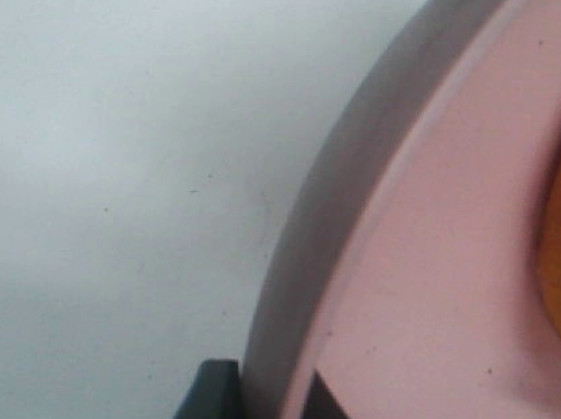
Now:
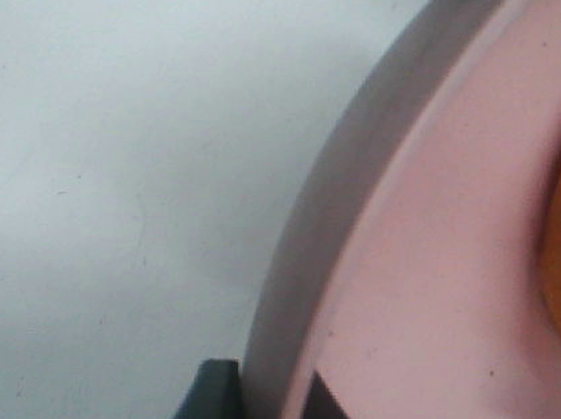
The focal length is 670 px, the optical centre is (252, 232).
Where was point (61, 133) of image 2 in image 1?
[193, 131]
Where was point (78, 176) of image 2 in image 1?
[206, 172]
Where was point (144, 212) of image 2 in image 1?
[264, 206]
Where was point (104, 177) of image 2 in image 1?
[229, 173]
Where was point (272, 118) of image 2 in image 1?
hidden
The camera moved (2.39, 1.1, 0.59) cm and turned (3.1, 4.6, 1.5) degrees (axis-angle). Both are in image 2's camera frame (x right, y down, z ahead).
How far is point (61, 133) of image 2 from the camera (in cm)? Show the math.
Match in image 1: (193, 131)
Lens distortion: small
Without the rotation = (193, 131) rotated by (-3.1, -4.6, -1.5) degrees = (137, 169)
Disparity in x = 137 - 61 = 76 px
Pixels from centre = 137 - 252 = -115 px
Depth = (focal length × move right - pixels from centre × move ahead) / disparity = (670 × 2.39 - (-115) × 0.59) / 76 = (1601.3 - (-67.85)) / 76 = 1669.15 / 76 = 22.0 cm
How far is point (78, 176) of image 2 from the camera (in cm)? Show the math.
Match in image 1: (206, 172)
Lens distortion: small
Without the rotation = (206, 172) rotated by (-3.1, -4.6, -1.5) degrees = (151, 210)
Disparity in x = 151 - 78 = 73 px
Pixels from centre = 151 - 252 = -101 px
Depth = (focal length × move right - pixels from centre × move ahead) / disparity = (670 × 2.39 - (-101) × 0.59) / 73 = (1601.3 - (-59.59)) / 73 = 1660.89 / 73 = 22.8 cm
